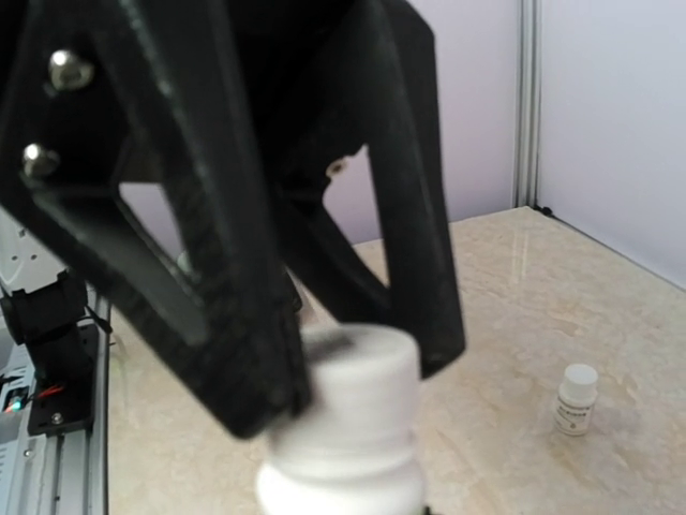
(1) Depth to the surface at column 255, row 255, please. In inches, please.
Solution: 2.7 inches
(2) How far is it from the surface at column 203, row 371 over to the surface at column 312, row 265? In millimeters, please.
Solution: 52 millimeters
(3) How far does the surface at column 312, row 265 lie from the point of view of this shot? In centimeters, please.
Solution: 12.4 centimeters
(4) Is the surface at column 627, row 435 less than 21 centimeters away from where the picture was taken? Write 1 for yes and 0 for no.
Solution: 0
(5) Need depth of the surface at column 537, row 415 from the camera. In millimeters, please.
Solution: 484 millimeters
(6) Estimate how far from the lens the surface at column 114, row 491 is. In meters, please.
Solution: 0.438 meters
